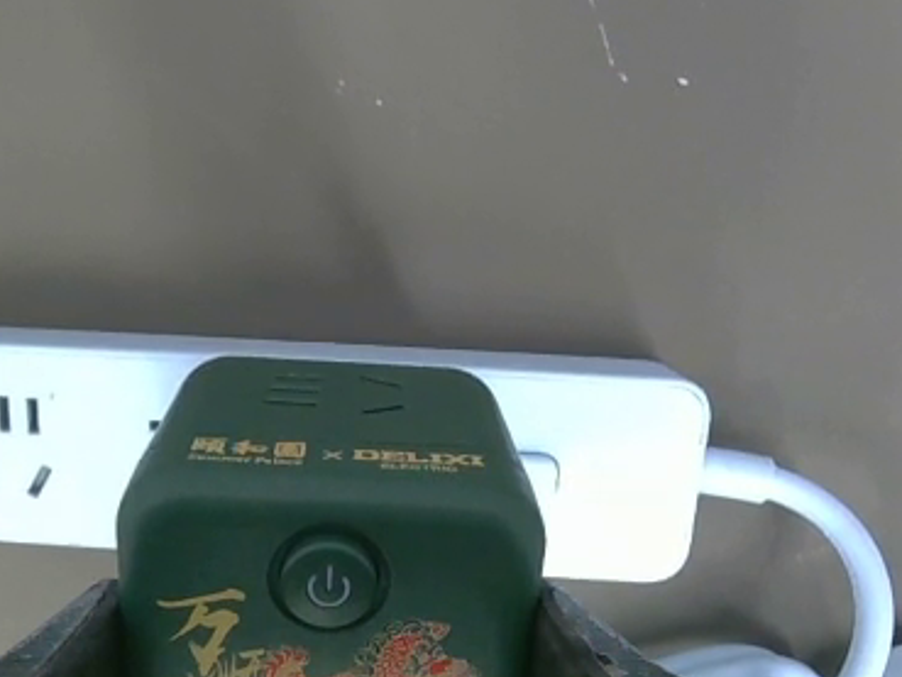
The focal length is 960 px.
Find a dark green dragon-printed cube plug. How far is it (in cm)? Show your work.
Position in the image: (331, 531)
Edge pixels: (120, 581), (537, 603)
Span in the image = √((537 − 120)² + (603 − 581)²) = 418 px
Physical span ≈ 5.4 cm
Distance from the camera = focal length × physical span ÷ span in the image = 960 × 5.4 ÷ 418 = 12.4 cm
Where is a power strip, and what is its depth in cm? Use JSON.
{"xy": [8, 433], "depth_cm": 20.1}
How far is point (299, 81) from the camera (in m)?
0.201
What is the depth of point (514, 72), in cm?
19.8
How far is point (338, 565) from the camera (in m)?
0.120
